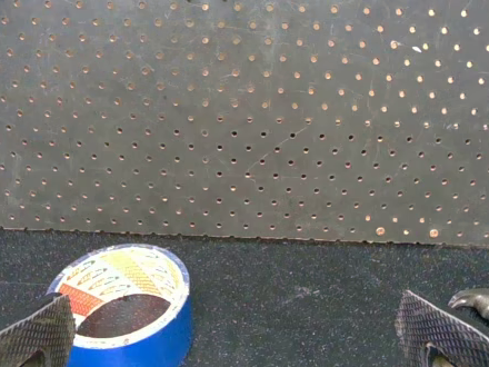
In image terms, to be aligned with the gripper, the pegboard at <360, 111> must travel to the left.
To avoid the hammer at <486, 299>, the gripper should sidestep left.
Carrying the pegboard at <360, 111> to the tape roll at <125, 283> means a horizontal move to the left in the frame.
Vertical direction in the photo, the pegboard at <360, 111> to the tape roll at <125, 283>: down.
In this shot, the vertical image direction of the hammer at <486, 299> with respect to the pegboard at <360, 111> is down.
